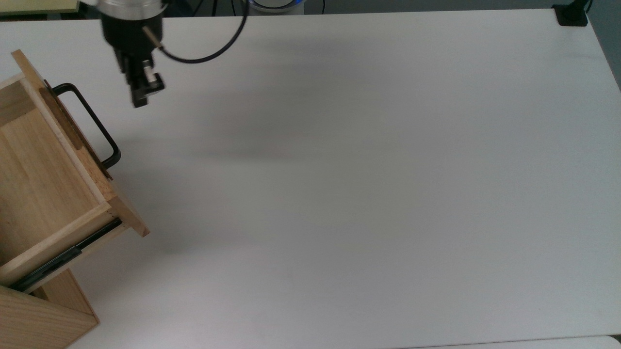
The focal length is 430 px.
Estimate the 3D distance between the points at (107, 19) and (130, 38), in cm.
3.2
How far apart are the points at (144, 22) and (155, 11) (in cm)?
2.4
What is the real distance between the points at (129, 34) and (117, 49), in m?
0.03
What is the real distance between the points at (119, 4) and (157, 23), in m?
0.06
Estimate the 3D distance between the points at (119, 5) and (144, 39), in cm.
5.7
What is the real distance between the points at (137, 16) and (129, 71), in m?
0.10
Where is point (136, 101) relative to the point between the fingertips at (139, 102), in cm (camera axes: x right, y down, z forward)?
0.1, 0.2, -1.5
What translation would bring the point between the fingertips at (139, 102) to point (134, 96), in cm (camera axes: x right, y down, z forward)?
0.1, -0.4, -2.5
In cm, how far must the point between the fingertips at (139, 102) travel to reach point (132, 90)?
3.4
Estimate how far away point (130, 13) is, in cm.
49.3
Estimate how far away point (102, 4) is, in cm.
48.7
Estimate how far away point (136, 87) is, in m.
0.62
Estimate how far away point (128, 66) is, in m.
0.58
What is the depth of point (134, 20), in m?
0.53
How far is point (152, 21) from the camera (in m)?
0.53
